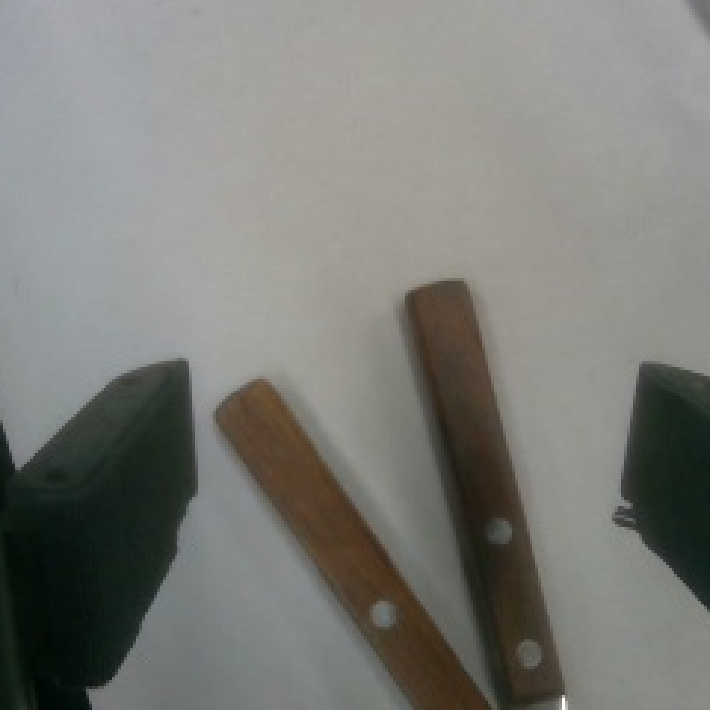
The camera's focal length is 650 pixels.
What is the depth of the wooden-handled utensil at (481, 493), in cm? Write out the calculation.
Real size ~ 1.6 cm
Edge pixels: (450, 501), (516, 485)
Apparent size = sqrt((516 - 450)**2 + (501 - 485)**2) = 68 px
Distance from the camera = focal length * real size / apparent size = 650 * 1.6 / 68 = 15.3 cm
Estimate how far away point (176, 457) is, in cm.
9.3
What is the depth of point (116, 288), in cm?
17.2
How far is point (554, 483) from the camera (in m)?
0.158
